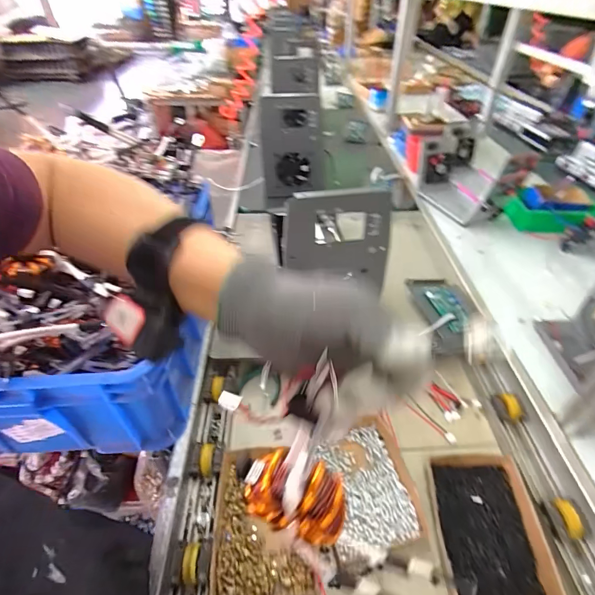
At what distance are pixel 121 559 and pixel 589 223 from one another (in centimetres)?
126.4

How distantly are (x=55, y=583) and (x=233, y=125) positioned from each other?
2.677 metres

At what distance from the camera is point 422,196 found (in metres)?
1.253

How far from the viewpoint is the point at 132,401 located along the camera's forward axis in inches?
20.00

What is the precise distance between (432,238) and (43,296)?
0.958 metres

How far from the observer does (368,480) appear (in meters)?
0.612

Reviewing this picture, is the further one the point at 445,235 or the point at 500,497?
the point at 445,235

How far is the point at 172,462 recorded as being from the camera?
1.904ft

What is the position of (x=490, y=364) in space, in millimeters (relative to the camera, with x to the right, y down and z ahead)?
(410, 142, 753)

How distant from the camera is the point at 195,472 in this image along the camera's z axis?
0.604 metres

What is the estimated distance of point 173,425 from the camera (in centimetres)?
60.9

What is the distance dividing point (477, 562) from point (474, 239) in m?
0.828

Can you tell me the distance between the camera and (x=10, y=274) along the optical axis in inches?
21.77

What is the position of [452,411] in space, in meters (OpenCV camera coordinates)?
(0.313, 0.229, 0.715)

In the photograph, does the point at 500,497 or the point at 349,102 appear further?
the point at 349,102

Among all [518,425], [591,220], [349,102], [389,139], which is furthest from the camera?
[349,102]

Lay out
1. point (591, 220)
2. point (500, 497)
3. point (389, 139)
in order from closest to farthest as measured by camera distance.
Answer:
point (500, 497)
point (591, 220)
point (389, 139)

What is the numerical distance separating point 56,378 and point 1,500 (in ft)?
1.054

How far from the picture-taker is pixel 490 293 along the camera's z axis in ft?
3.125

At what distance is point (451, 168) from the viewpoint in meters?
1.327

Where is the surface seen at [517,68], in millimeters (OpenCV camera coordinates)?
(1316, -1362, 2170)

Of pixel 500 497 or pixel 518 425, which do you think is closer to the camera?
pixel 500 497

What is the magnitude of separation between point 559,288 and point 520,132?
1.180 meters
